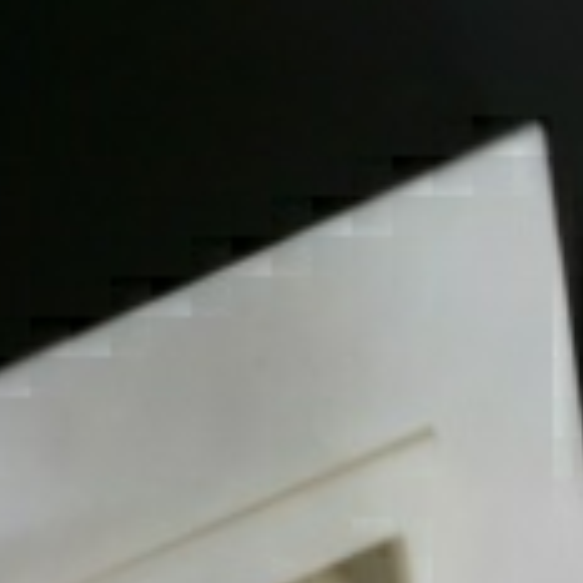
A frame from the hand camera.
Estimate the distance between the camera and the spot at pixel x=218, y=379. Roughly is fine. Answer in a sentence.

The camera is 11 cm from the spot at pixel x=218, y=379.

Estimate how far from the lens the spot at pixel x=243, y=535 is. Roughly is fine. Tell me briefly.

12 cm, roughly.

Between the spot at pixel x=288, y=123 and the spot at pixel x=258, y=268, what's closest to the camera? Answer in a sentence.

The spot at pixel x=258, y=268 is closer to the camera.

